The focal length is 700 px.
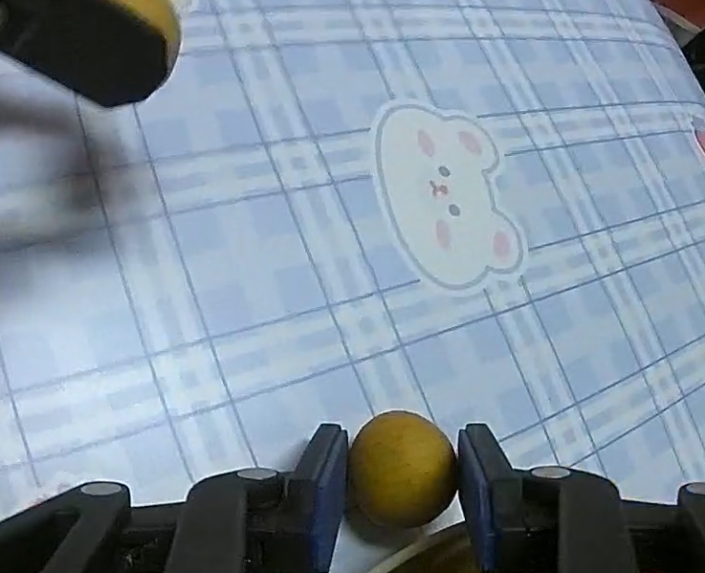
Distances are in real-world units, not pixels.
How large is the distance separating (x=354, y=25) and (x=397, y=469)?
14.7 centimetres

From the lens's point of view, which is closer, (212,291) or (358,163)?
(212,291)

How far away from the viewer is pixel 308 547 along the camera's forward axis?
93 millimetres

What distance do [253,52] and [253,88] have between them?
0.014 meters

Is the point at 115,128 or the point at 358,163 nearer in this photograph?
the point at 115,128

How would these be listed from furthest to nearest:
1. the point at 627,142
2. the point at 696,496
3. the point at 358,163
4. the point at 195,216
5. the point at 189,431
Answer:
1. the point at 627,142
2. the point at 358,163
3. the point at 195,216
4. the point at 189,431
5. the point at 696,496

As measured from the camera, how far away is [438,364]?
0.182 meters

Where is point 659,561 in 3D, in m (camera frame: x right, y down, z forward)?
(0.040, 0.037, 0.084)

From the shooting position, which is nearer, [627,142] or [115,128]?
[115,128]

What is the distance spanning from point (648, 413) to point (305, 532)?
15.0 cm

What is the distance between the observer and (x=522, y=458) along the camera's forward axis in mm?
181

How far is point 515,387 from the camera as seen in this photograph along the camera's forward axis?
0.189m

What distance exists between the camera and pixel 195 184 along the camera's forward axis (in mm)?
173

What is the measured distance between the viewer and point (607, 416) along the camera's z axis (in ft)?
0.654

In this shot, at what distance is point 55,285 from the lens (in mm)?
149

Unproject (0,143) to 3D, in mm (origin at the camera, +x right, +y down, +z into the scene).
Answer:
(-85, -34, 155)

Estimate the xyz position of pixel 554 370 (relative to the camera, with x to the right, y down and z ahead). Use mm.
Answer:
(57, 24, 198)

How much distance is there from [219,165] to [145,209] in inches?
0.93

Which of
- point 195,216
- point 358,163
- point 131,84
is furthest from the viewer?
point 358,163

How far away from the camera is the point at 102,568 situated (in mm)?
76

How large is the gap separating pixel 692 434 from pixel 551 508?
0.144 metres

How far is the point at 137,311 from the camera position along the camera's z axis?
0.155m

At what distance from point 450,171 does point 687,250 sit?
105 mm
